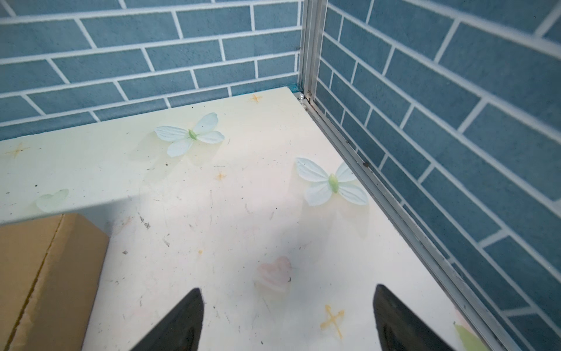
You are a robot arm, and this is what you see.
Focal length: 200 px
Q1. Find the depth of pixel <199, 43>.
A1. 35 centimetres

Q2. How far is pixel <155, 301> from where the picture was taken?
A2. 19 centimetres

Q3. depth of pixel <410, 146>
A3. 27 centimetres

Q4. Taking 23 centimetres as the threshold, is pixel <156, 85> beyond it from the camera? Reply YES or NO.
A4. YES

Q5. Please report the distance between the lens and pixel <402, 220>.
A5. 31 centimetres

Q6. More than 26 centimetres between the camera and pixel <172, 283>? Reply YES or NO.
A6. NO

